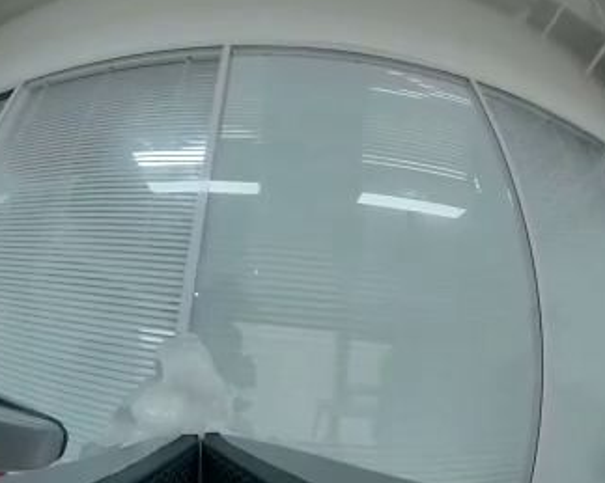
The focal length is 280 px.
The surface at <437, 127> sits 40.2 in from the camera.
Seen from the camera, the surface at <297, 97> lies further off than the surface at <73, 282> by about 15.0 in.
Looking through the camera, the surface at <277, 386> is about 23.7 in away.
Of the two, the surface at <34, 299> and the surface at <17, 77>, the farther is the surface at <17, 77>.
The surface at <146, 282> appears at a camera distance of 25.3 in.
